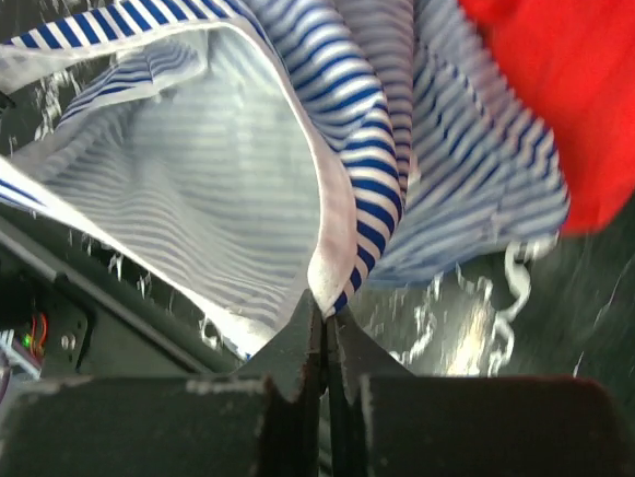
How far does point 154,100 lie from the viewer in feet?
0.749

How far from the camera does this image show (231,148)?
0.725 feet

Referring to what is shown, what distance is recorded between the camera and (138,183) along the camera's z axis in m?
0.218

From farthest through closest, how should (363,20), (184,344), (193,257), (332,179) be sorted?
1. (184,344)
2. (363,20)
3. (193,257)
4. (332,179)

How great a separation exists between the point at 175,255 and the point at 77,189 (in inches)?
2.64

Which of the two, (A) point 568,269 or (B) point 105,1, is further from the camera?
(B) point 105,1

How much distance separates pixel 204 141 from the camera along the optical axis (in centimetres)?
22.4

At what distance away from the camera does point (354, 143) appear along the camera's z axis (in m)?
0.166

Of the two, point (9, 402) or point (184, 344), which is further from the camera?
point (9, 402)

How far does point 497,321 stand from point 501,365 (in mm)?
30

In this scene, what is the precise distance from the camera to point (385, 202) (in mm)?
151

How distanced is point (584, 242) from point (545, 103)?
0.088m

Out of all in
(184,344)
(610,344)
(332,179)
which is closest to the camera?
(332,179)

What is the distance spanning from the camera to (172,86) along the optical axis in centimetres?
22.5

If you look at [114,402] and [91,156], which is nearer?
[114,402]

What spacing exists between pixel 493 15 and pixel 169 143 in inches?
8.02

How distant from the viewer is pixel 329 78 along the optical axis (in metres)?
0.187

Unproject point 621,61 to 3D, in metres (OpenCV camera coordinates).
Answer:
(0.158, -0.092, 0.217)

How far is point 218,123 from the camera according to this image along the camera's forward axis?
8.76 inches

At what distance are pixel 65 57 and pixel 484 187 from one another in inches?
9.04

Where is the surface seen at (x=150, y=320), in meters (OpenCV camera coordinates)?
(-0.160, 0.078, 0.412)

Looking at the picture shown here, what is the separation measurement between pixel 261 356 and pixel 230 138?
0.509ft

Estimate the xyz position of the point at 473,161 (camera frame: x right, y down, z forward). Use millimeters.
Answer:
(90, -44, 245)
